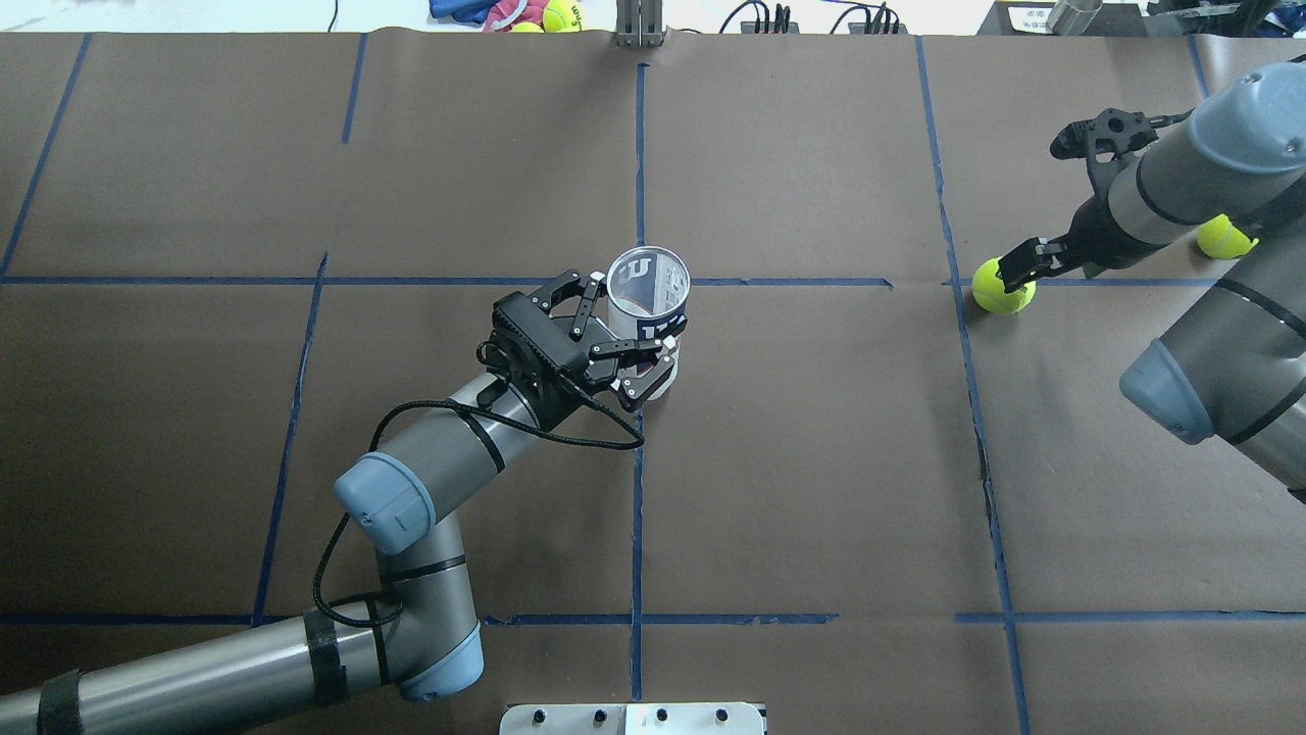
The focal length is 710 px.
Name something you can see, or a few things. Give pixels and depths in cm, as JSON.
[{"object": "aluminium frame post", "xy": [639, 22], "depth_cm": 99.2}, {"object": "black power strip", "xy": [751, 18], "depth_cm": 114.9}, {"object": "pink cloth", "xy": [499, 12], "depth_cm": 116.7}, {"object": "small metal cup", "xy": [1065, 13], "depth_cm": 107.3}, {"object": "blue cloth", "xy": [475, 11], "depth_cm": 117.3}]
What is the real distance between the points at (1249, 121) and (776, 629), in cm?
58.6
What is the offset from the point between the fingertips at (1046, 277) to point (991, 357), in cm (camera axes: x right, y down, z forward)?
-2.7, 8.8, 7.1
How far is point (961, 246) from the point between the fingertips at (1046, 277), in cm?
14.7
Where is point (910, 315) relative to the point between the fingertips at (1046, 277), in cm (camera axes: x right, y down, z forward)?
-11.6, 3.6, 9.6
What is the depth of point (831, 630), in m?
0.757
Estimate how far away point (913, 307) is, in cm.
89.3
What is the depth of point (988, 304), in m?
0.866
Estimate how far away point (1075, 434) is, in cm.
82.8
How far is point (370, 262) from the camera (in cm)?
90.1
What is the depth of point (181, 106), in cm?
98.2
